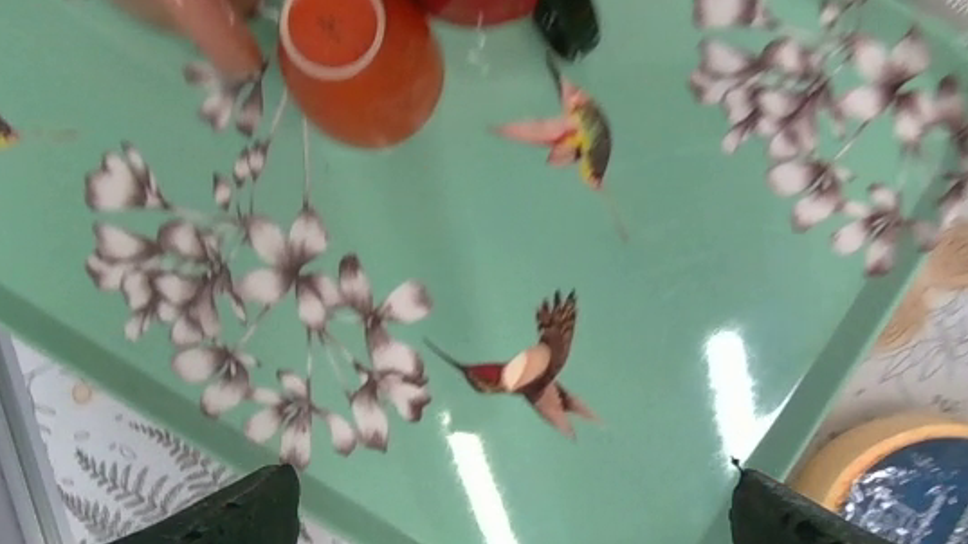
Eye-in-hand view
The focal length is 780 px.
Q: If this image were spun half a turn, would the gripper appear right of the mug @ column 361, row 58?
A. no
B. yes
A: A
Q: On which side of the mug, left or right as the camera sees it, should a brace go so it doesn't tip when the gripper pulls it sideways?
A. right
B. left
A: A
